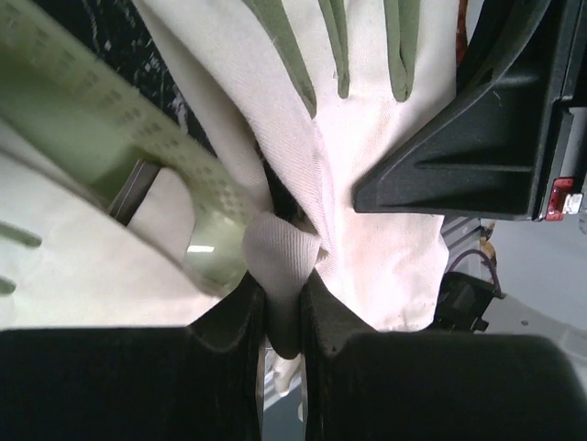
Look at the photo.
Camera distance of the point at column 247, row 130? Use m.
0.107 m

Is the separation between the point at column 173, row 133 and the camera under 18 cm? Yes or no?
No

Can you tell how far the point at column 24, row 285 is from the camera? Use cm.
22.1 cm

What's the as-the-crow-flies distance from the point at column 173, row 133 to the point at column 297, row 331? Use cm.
16.1 cm

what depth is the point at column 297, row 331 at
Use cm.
11.9 cm

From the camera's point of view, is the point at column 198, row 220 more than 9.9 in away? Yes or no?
Yes

